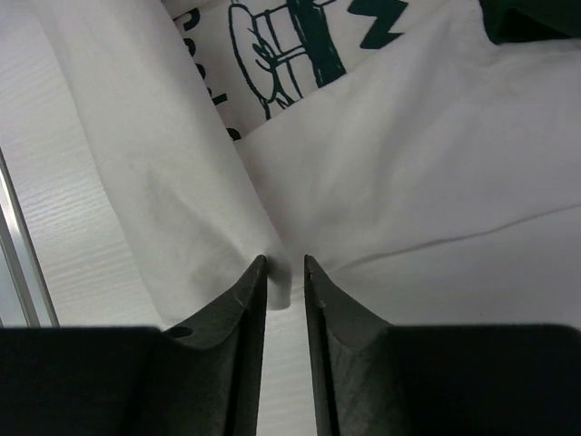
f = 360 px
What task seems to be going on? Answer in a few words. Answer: Folding a shirt
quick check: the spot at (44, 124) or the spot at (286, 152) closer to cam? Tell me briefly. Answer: The spot at (286, 152), I think.
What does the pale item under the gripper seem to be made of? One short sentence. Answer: It seems to be made of soft fabric.
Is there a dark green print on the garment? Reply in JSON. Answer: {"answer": "yes"}
